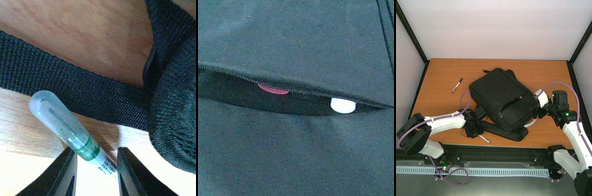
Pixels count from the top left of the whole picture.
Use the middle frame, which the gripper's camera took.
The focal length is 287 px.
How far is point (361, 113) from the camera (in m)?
0.222
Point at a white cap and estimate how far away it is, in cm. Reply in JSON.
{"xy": [343, 104], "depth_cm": 22.0}
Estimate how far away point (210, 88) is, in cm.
20.8
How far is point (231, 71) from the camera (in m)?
0.192
